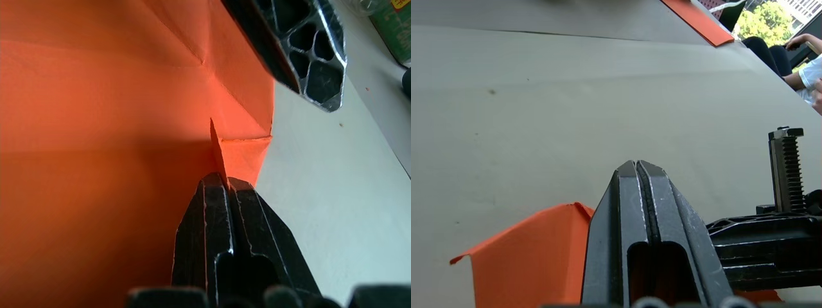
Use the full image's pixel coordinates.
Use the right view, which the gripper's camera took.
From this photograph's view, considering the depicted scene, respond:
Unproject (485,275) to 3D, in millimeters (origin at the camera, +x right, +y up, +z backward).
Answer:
(-46, -43, -88)

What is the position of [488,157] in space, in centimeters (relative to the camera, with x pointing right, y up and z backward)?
(-6.5, -0.2, -12.9)

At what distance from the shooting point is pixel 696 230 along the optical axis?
64mm

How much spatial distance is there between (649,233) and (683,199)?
15 mm

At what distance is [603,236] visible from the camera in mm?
62

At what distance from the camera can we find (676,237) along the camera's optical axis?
61 mm

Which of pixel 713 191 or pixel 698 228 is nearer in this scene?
pixel 698 228

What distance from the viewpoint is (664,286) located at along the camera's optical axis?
6.2cm

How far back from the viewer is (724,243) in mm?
105

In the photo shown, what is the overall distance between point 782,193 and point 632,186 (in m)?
0.104

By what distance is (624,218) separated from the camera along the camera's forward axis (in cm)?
6.4

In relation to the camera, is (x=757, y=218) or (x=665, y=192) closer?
(x=665, y=192)

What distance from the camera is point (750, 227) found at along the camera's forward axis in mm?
109

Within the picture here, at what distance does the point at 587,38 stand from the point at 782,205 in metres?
0.223

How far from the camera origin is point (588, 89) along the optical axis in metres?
0.202

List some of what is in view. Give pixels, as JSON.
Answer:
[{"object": "paper", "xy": [533, 257]}]

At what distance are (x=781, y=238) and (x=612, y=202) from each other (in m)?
0.083

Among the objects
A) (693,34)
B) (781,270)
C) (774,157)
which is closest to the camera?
(781,270)
